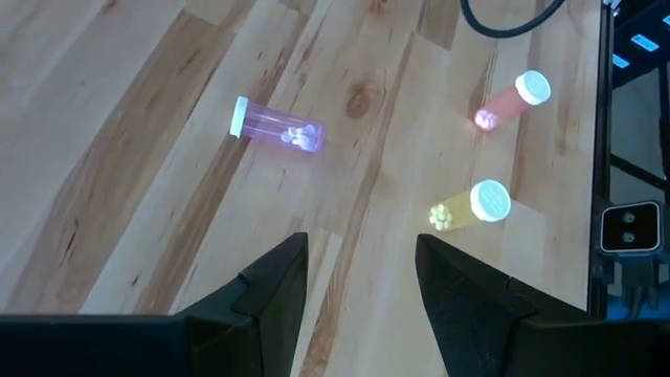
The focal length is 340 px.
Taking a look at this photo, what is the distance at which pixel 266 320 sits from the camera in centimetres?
6.1

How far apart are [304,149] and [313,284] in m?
0.096

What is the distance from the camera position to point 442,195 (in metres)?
0.280

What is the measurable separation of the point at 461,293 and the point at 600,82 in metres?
0.439

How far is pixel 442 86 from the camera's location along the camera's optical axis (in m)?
0.312

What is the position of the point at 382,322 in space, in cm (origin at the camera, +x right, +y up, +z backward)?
(3.2, -9.1, -23.7)

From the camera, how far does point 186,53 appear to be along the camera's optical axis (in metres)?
0.248

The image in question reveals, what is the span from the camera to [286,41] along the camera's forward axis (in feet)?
0.904

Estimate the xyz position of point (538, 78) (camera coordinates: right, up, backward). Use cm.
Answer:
(15.6, 8.8, -26.0)

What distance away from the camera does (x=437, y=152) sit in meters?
0.290

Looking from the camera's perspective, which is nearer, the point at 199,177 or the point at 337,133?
the point at 199,177

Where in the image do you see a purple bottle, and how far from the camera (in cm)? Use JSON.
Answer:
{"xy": [274, 124], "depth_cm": 25.1}

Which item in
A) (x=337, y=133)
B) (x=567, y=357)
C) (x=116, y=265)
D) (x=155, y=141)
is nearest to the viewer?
(x=567, y=357)

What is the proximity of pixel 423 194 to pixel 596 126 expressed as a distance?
0.786 feet

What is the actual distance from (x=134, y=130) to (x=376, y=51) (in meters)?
0.204

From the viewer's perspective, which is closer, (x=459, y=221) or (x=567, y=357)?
(x=567, y=357)

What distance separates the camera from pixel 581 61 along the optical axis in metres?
0.387

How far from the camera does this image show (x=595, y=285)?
0.987ft
